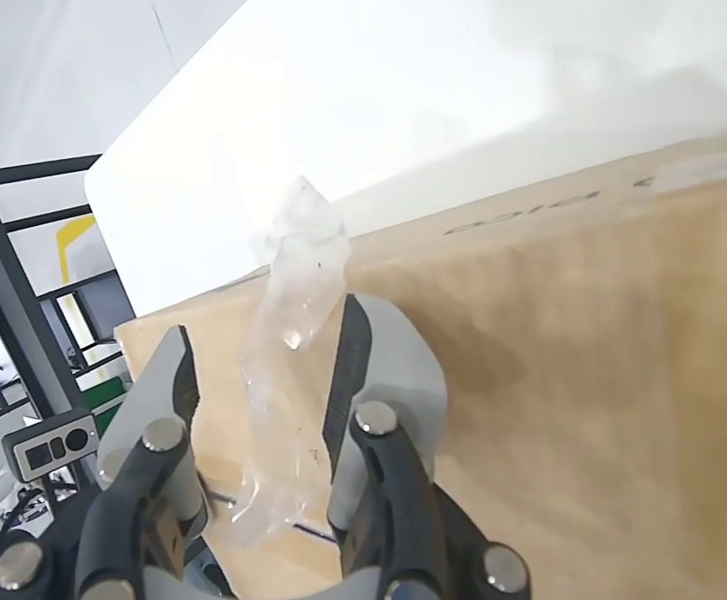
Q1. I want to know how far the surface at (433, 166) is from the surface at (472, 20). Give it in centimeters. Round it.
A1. ~8 centimeters

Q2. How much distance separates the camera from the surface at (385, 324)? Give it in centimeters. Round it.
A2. ~10 centimeters

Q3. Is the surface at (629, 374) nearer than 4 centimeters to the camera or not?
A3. no

